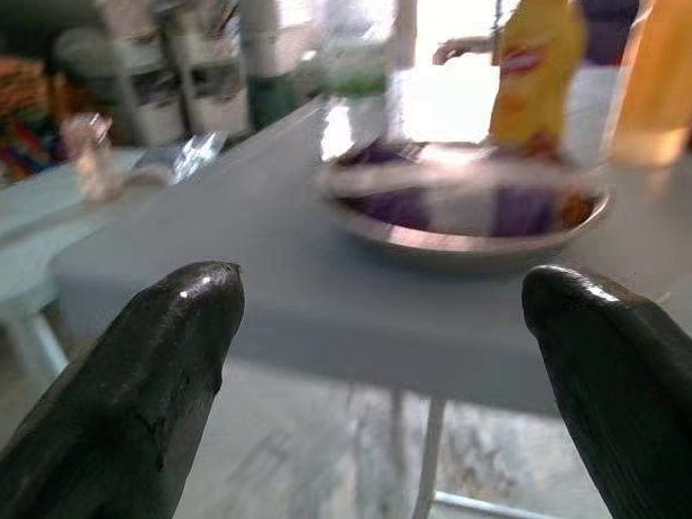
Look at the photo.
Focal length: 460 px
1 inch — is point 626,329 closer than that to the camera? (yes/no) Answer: No
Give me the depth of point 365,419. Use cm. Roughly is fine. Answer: It's 102 centimeters away.
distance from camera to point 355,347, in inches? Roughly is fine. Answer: Approximately 8 inches.
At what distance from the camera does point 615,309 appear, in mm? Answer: Depth: 73 millimeters.
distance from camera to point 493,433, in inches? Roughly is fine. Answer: Somewhere near 39 inches.
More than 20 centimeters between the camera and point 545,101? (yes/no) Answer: Yes
